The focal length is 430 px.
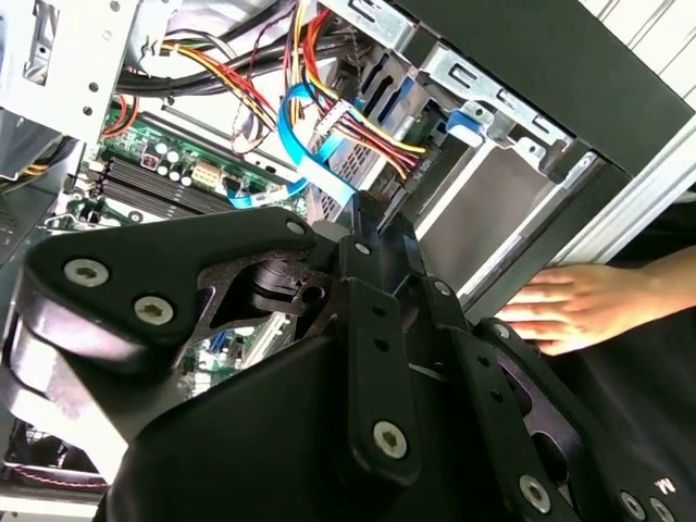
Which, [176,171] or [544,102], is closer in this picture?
[544,102]

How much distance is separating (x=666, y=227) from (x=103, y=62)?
0.59m

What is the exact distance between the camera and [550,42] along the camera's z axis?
0.17 metres

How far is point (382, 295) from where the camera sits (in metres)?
0.10

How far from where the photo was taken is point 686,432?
20.44 inches

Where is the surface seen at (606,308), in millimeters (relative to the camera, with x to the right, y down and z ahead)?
(281, 53, 461)

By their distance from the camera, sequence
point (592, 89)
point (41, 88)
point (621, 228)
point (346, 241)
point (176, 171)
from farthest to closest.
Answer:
1. point (621, 228)
2. point (176, 171)
3. point (592, 89)
4. point (41, 88)
5. point (346, 241)

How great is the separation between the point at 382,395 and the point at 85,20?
0.532 ft

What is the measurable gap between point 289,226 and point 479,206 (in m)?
0.21

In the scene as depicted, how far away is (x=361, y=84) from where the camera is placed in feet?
0.94

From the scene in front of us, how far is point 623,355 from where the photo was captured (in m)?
0.59

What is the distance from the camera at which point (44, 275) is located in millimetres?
65

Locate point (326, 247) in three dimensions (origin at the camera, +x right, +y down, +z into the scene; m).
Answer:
(-0.006, -0.003, 0.123)

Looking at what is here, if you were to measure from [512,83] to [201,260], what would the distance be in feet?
0.49

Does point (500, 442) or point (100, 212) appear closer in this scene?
point (500, 442)

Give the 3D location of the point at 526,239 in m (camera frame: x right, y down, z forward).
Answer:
(0.096, -0.010, 0.228)

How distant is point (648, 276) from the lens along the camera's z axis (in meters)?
0.47

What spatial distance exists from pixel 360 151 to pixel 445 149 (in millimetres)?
54

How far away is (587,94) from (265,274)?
0.520 feet

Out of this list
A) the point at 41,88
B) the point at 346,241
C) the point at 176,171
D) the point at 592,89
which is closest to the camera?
the point at 346,241

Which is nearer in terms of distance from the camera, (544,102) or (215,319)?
(215,319)

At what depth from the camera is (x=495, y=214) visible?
10.84 inches

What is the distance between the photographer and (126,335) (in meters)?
0.06
